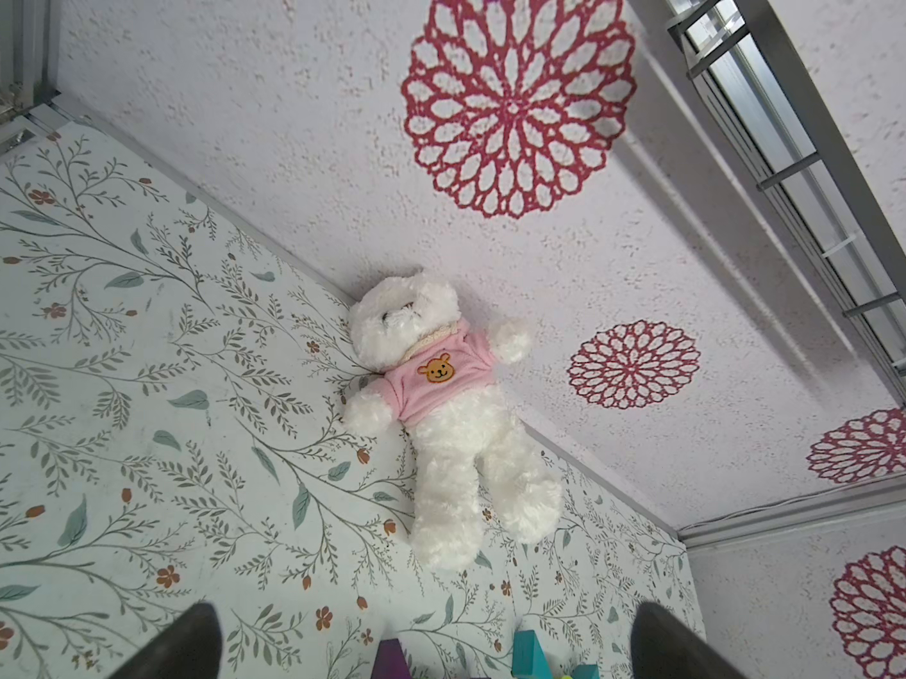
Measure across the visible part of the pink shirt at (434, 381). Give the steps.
Real size ≈ 12.6 cm
Edge pixels: (393, 410), (489, 343)
Apparent size = √((489 - 393)² + (410 - 343)²) = 117 px
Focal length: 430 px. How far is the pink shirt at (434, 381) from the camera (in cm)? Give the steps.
Distance from the camera = focal length × real size / apparent size = 430 × 12.6 / 117 = 46.3 cm
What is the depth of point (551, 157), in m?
0.427
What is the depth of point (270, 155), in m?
0.462
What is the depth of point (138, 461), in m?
0.328
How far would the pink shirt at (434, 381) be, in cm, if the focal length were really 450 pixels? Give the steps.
Distance from the camera = focal length × real size / apparent size = 450 × 12.6 / 117 = 48.5 cm
